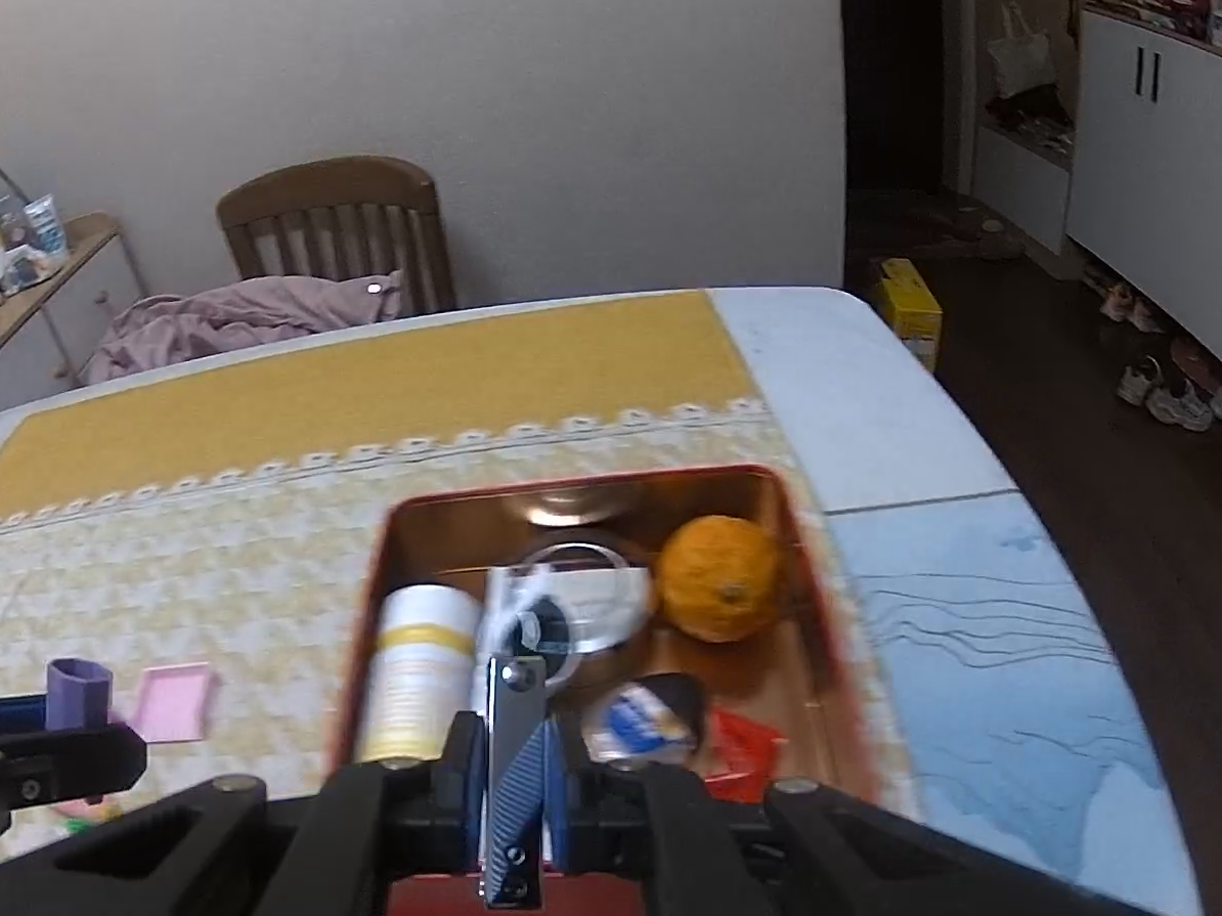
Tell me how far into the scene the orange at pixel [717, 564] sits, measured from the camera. Close to 30.2 cm.
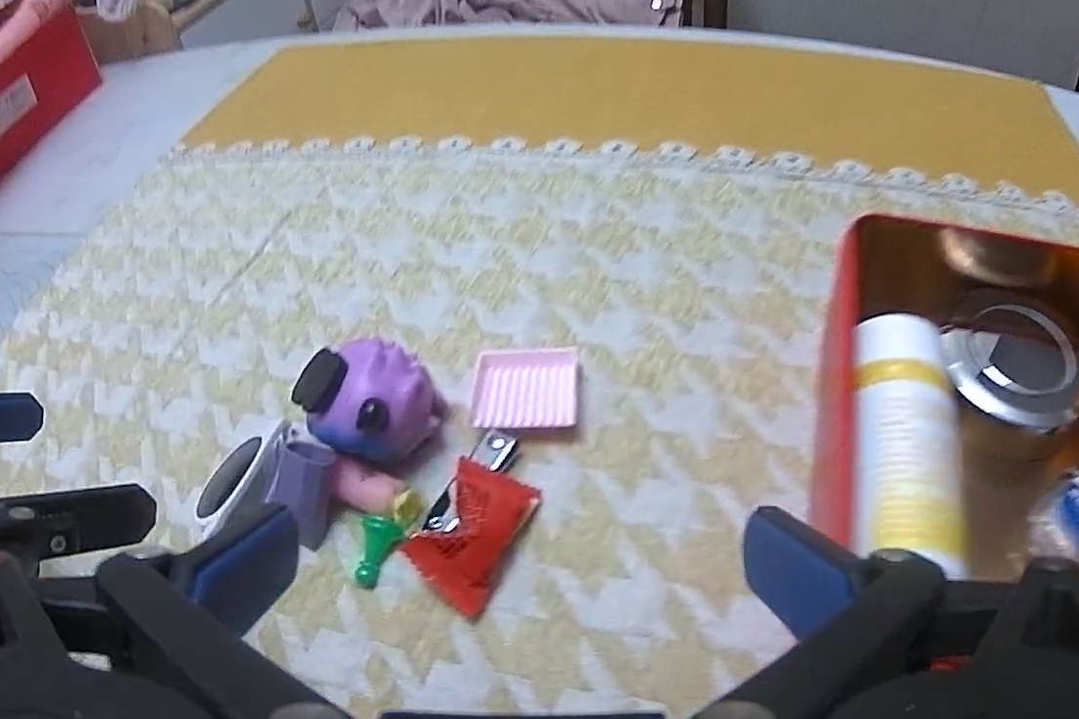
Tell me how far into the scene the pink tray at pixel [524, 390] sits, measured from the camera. Close to 30.5 cm.
